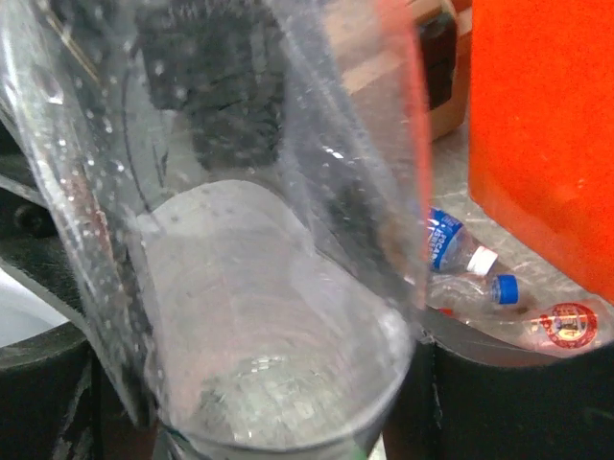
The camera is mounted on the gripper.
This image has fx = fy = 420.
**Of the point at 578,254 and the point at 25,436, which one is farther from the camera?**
The point at 578,254 lies farther out.

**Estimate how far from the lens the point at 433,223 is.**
Roughly 0.47 m from the viewpoint.

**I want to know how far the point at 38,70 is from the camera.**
It's about 0.06 m away.

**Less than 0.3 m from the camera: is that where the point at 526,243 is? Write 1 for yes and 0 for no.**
0

